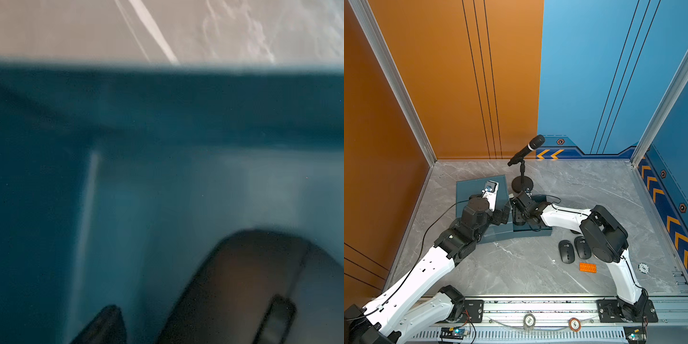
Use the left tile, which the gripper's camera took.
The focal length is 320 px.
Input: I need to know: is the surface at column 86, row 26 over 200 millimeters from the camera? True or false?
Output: False
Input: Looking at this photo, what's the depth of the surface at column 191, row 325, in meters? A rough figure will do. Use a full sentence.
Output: The distance between the lens and the surface at column 191, row 325 is 0.09 meters.
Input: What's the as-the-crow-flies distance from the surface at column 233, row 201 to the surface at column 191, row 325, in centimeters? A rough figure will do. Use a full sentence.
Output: The Euclidean distance from the surface at column 233, row 201 to the surface at column 191, row 325 measures 4 centimeters.
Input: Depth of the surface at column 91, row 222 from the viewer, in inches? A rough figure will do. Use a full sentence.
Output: In this image, the depth of the surface at column 91, row 222 is roughly 5 inches.
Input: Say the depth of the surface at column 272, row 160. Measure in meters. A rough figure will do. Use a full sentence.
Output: The surface at column 272, row 160 appears at a camera distance of 0.11 meters.
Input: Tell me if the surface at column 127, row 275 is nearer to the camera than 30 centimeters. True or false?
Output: True
